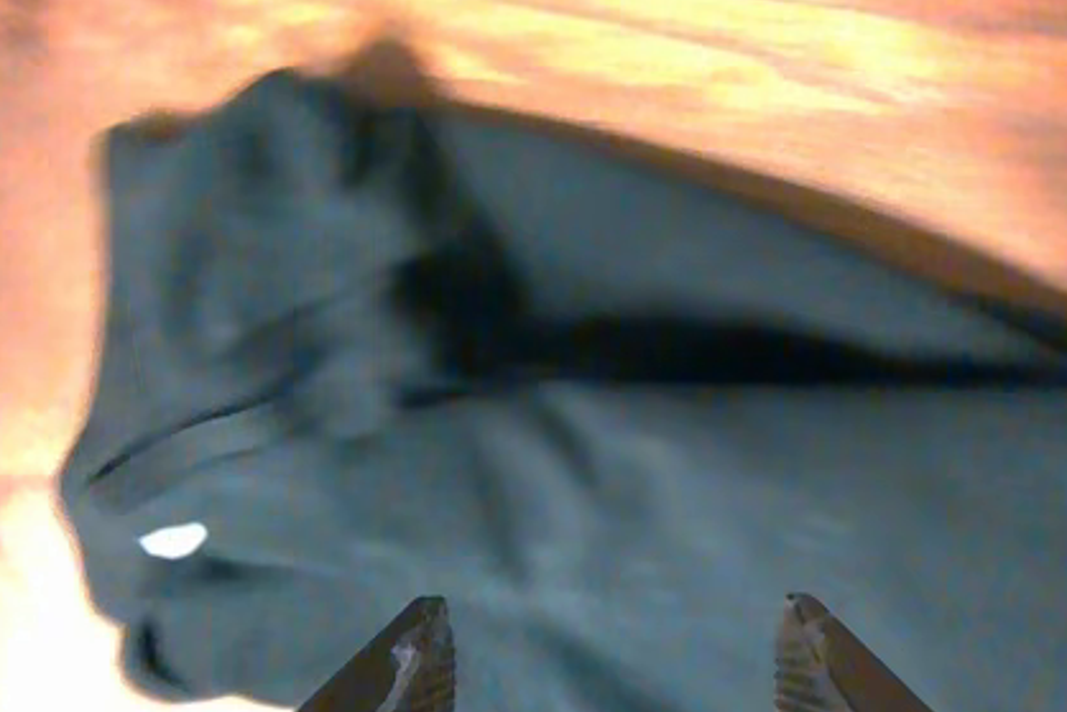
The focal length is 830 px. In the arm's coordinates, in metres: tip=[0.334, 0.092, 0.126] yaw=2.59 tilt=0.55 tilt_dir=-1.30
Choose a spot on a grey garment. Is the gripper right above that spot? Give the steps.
Grey garment: pixel (504, 384)
Going straight down, the gripper lands at: (810, 475)
Error right in the image ≈ -0.083 m
Error up in the image ≈ 0.019 m
Image right, in the arm's axes = (cos(yaw), sin(yaw)) = (cos(2.59), sin(2.59)) = (-0.852, 0.524)
Image up, in the arm's axes = (-sin(yaw), cos(yaw)) = (-0.524, -0.852)
Move = error right * image right + error up * image up = -0.083 * (-0.852, 0.524) + 0.019 * (-0.524, -0.852) = (0.061, -0.060) m
New position = tip + move = (0.334, 0.092) + (0.061, -0.060) = (0.395, 0.032) m
Distance to move = sqrt(0.061^2 + (-0.060)^2) = 0.086 m
Lined up (within 0.02 m)? 0.086 >= 0.02, so no
